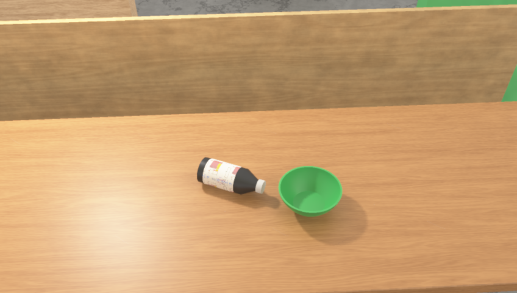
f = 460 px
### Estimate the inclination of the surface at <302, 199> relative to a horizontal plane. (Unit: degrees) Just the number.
0

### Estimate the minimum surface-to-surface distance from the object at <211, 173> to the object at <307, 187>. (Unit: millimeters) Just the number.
36

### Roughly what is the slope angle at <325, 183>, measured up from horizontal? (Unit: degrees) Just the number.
57

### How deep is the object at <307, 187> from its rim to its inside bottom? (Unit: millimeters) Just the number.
47

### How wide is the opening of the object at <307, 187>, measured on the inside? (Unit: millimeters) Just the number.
129

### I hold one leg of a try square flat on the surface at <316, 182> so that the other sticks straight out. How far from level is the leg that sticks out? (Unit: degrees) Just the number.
37

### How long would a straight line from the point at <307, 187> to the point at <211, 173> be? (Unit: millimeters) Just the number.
219

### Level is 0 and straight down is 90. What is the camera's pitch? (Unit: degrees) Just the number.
42

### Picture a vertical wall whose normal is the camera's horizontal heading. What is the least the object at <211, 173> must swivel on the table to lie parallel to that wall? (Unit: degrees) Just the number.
22

